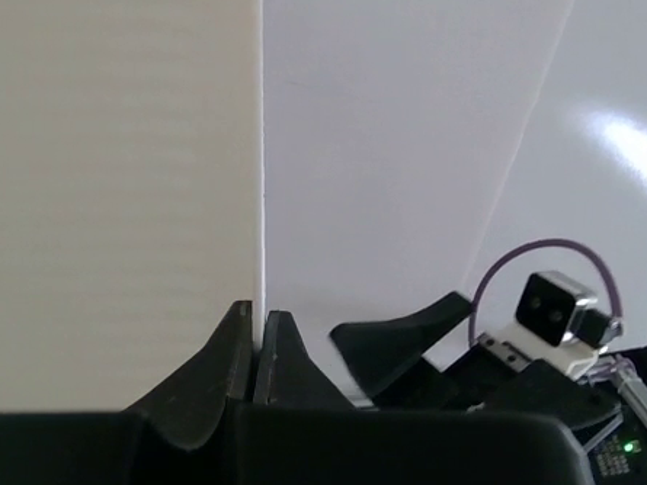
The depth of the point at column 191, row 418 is 7.5 cm.
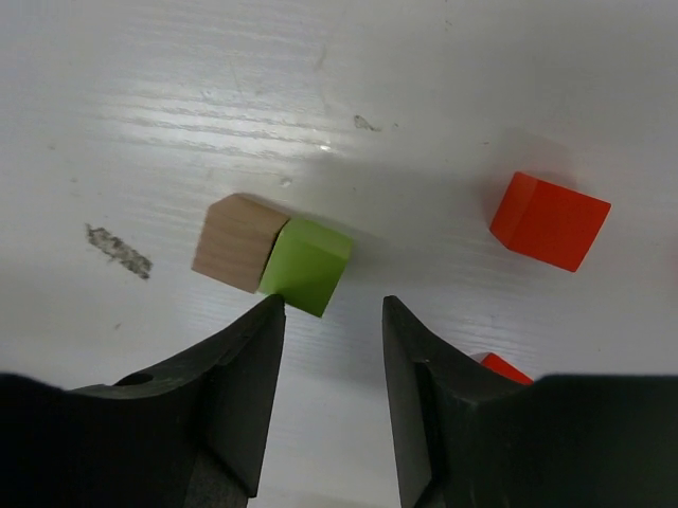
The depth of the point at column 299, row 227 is 15.3 cm.
